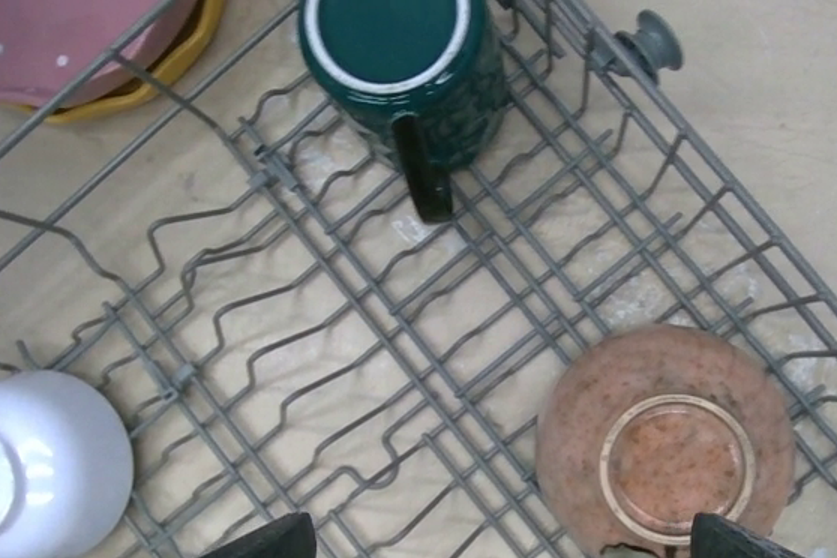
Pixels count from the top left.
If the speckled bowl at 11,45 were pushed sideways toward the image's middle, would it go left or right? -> right
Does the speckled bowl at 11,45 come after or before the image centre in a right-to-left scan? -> after
